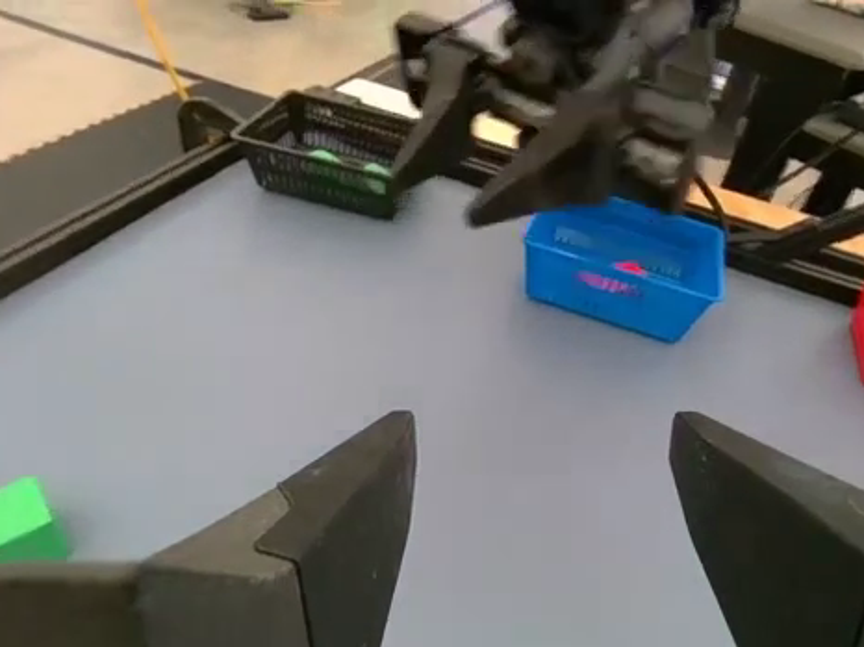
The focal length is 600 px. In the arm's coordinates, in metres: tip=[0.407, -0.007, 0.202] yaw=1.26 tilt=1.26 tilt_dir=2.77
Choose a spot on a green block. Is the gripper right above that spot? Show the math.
Green block: pixel (10, 527)
Where the gripper would land: below the image
Gap right in the image ≈ -0.185 m
Gap up in the image ≈ 0.074 m
Image right, in the arm's axes = (cos(yaw), sin(yaw)) = (cos(1.26), sin(1.26)) = (0.306, 0.952)
Image up, in the arm's axes = (-sin(yaw), cos(yaw)) = (-0.952, 0.306)
Move = gap right · image right + gap up · image up = -0.185 · (0.306, 0.952) + 0.074 · (-0.952, 0.306) = (-0.127, -0.153) m
Target = tip + move = (0.407, -0.007) + (-0.127, -0.153) = (0.280, -0.160) m
Distance to move = √((-0.127)² + (-0.153)²) = 0.199 m
Lined up (within 0.02 m)? 0.199 ≥ 0.02, so no
